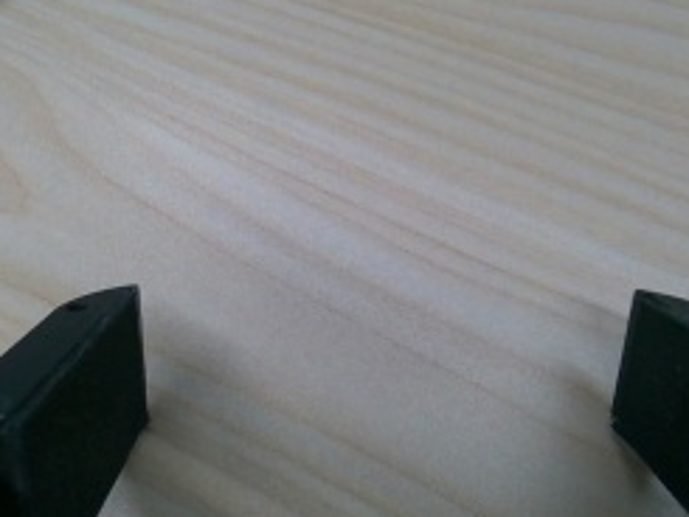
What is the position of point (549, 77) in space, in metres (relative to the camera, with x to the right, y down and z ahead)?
(0.047, -0.042, 0.144)

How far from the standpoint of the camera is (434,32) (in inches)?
5.94

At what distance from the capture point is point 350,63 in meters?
0.14

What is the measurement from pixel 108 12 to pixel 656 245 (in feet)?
0.45

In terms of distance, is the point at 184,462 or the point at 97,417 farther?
the point at 184,462

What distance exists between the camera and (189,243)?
0.12m

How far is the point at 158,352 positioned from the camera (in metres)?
0.11

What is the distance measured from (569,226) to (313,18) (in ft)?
0.26

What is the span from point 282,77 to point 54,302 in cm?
7.1

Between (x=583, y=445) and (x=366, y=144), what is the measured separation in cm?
7.2

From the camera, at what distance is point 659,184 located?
129 millimetres

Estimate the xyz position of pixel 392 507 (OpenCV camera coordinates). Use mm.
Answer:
(7, 39, 94)

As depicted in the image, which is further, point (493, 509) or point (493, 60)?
point (493, 60)

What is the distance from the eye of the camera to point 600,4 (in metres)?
0.16

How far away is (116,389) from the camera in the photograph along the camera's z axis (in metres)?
0.07

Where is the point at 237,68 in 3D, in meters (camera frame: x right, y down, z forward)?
(-0.025, -0.044, 0.142)

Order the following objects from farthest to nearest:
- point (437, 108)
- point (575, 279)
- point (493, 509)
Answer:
point (437, 108) → point (575, 279) → point (493, 509)

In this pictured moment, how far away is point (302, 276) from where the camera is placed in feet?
0.38

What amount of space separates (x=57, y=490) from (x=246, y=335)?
5.1 centimetres

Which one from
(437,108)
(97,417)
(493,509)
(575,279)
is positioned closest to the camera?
(97,417)

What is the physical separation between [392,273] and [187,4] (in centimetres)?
9.1

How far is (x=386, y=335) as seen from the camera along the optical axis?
4.30 inches

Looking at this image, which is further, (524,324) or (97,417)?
(524,324)
